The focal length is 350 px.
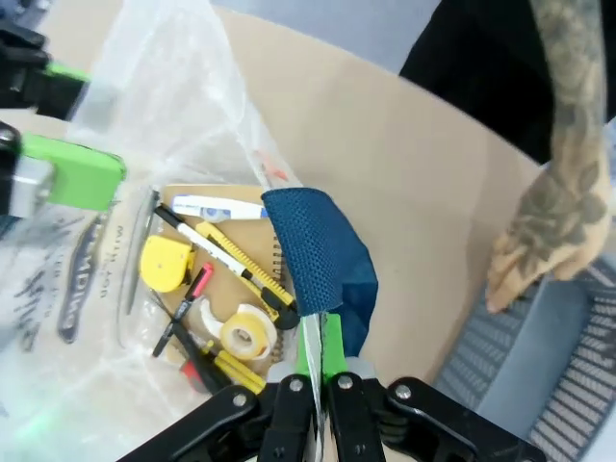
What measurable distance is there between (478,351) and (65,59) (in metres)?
0.71

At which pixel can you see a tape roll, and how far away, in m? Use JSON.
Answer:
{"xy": [245, 332], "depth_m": 0.369}

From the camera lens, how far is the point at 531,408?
1.173 feet

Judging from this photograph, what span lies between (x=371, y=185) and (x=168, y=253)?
9.24 inches

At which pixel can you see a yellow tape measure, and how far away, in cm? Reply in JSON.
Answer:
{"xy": [166, 263], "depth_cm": 35.2}

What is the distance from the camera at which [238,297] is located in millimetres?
366

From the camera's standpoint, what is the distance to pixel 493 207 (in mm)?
381

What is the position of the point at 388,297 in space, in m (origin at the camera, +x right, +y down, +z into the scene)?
(0.089, 0.067, 0.381)

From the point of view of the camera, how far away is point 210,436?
0.257 ft

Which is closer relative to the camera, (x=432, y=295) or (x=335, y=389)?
(x=335, y=389)

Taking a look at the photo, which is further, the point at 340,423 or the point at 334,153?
the point at 334,153

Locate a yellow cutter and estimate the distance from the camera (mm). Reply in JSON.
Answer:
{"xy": [242, 258], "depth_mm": 359}

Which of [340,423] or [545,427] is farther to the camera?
[545,427]

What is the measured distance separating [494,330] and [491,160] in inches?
8.03

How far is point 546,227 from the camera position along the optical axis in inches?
8.96

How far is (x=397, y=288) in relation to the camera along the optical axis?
1.252ft

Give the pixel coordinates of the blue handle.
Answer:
(313, 245)

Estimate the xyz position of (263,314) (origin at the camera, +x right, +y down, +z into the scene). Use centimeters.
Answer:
(-4.8, 8.0, 35.9)

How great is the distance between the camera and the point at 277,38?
399 mm

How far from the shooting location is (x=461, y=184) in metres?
0.38

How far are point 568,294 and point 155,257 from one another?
0.50 meters
